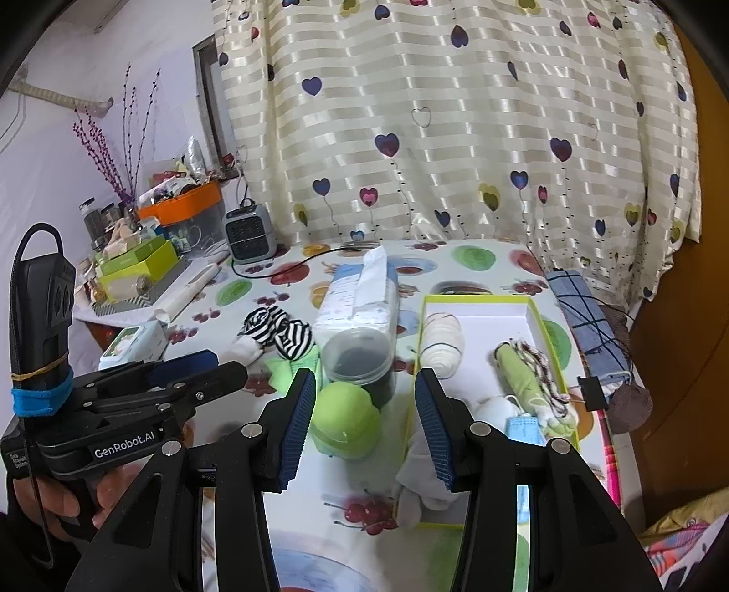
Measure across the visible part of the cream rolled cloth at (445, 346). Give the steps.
Physical span ~ 4.8 cm
Edges: (418, 341), (464, 350)
Apparent span = sqrt((464 - 418)**2 + (350 - 341)**2) = 47 px
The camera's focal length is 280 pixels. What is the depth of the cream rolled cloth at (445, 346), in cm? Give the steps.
Distance = focal length * physical span / apparent span = 280 * 4.8 / 47 = 28.6 cm
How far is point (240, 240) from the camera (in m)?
0.602
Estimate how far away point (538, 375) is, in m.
0.198
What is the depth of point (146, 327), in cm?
37.3
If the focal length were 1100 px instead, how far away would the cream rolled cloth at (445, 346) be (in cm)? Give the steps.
Distance = focal length * physical span / apparent span = 1100 * 4.8 / 47 = 112.3 cm
